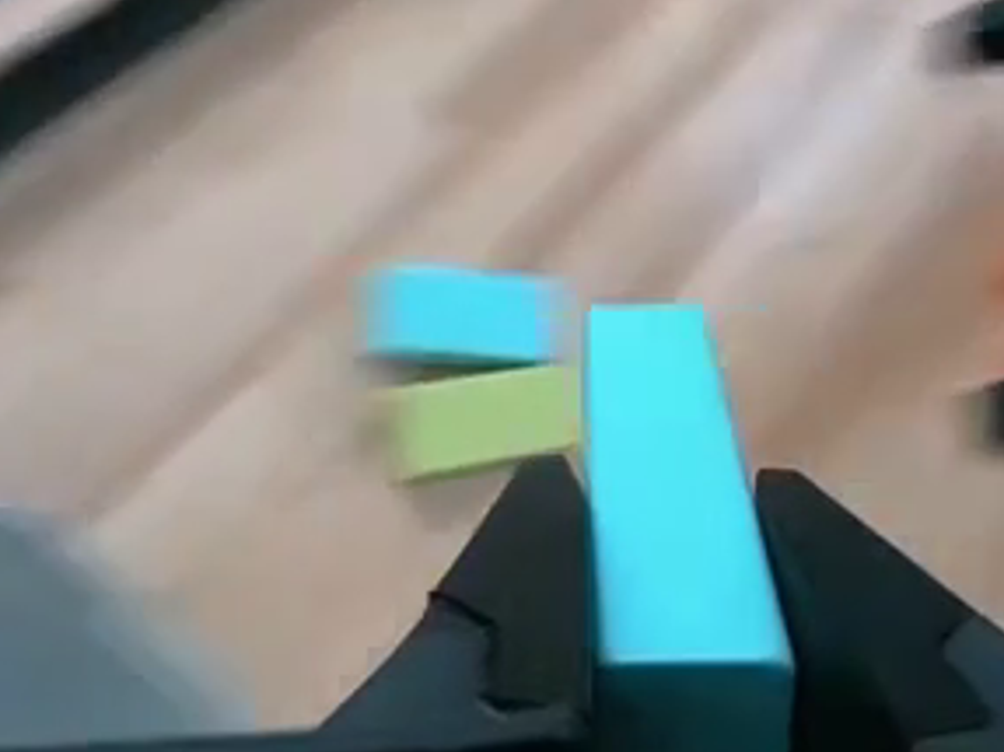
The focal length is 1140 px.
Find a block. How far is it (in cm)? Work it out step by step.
Position in the image: (697, 655)
Edge pixels: (600, 620), (779, 615)
Size in the image = sqrt((779 - 600)^2 + (620 - 615)^2) = 179 px
Real size: about 1.2 cm
Depth = focal length * real size / size in the image = 1140 * 1.2 / 179 = 7.6 cm
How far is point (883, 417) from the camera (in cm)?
47.4
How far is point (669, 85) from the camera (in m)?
0.472
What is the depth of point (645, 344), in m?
0.129
